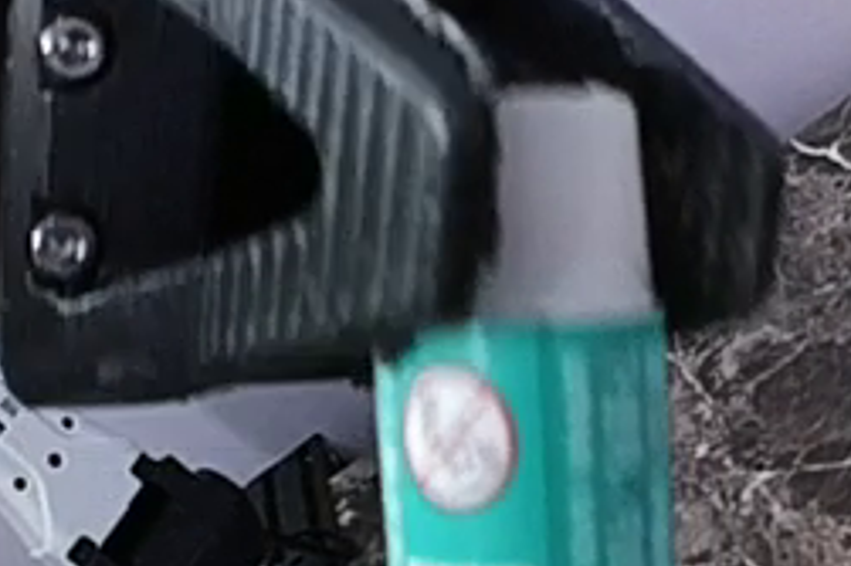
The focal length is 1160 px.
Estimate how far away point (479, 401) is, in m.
0.077
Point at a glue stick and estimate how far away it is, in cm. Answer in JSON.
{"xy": [523, 421], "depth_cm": 7.6}
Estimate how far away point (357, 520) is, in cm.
65.8
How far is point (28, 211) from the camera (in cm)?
11.8
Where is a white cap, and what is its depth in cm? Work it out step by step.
Location: (567, 262)
Edge pixels: (567, 86), (567, 320)
Size in the image = 320 - 86 = 234 px
Real size: about 1.6 cm
Depth = focal length * real size / size in the image = 1160 * 1.6 / 234 = 7.9 cm
